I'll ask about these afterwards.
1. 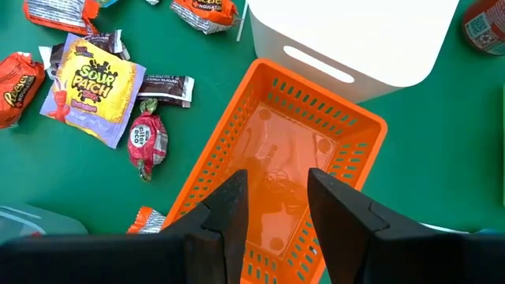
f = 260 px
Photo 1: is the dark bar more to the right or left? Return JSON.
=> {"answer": "left"}
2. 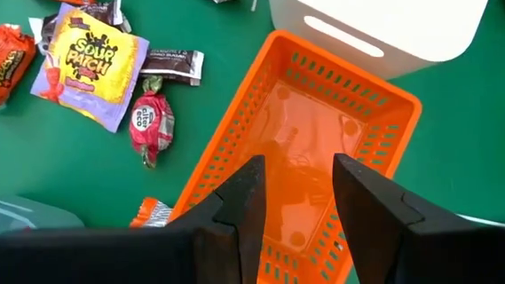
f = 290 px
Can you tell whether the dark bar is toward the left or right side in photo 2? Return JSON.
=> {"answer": "left"}
